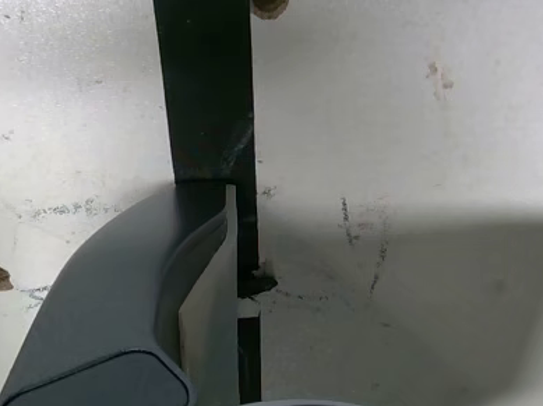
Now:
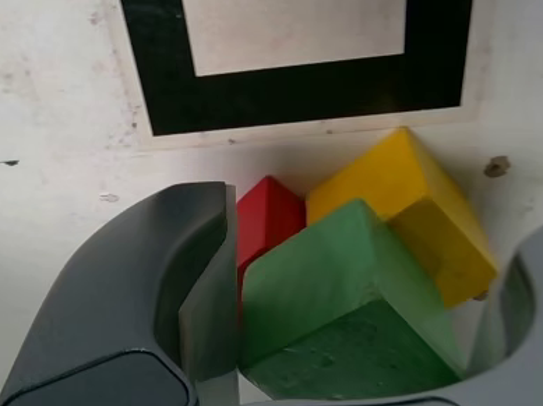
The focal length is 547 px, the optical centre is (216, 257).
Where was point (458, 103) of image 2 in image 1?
out of view
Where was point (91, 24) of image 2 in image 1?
out of view
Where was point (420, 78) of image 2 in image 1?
out of view
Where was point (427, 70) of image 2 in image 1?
out of view
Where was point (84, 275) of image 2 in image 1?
on the gripper
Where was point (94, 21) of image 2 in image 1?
out of view
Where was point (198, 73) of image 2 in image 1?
out of view
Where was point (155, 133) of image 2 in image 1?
out of view
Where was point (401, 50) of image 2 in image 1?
out of view
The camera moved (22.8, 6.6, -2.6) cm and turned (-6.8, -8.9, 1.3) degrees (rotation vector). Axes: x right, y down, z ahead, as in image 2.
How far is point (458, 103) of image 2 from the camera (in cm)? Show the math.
Same point in image 1: out of view, so can't triangulate
Estimated depth ≈ 16.2 cm
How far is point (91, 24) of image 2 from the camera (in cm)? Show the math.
Same point in image 1: out of view, so can't triangulate
Estimated depth ≈ 15.9 cm
